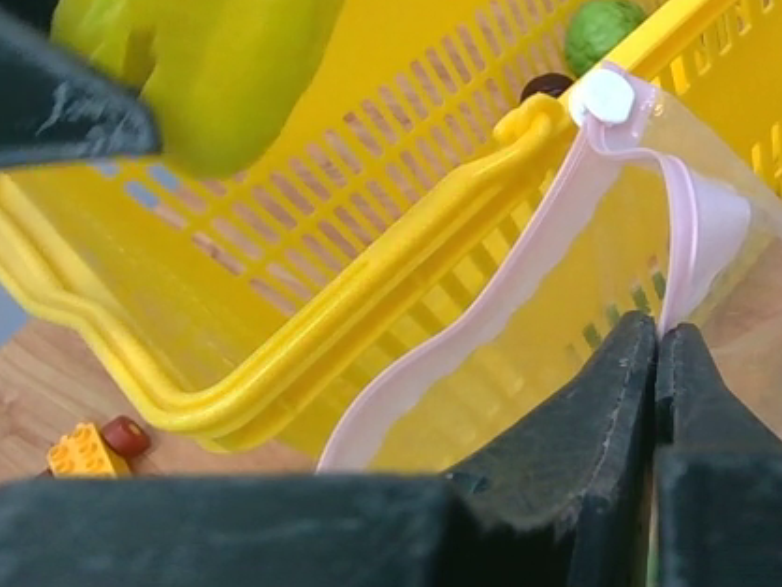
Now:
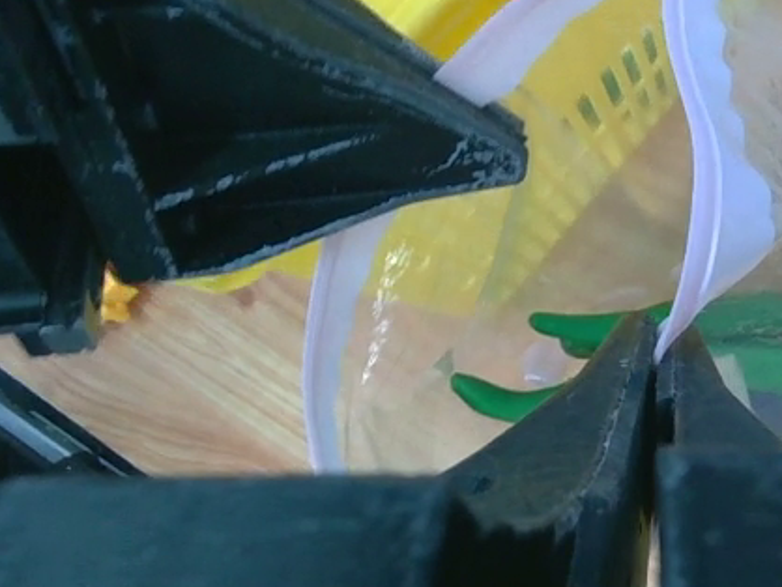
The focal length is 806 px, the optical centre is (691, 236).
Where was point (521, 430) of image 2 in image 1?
on the gripper
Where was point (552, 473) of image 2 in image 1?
on the gripper
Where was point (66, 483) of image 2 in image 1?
on the gripper
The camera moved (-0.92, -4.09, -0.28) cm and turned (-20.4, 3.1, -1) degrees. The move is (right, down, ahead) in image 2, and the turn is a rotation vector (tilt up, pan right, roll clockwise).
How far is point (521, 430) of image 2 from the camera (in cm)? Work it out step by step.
Match in image 1: it moves with the camera, so can't triangulate
Estimated depth ~ 9.2 cm
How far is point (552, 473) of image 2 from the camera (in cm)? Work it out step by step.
Match in image 1: it moves with the camera, so can't triangulate
Estimated depth ~ 7.8 cm
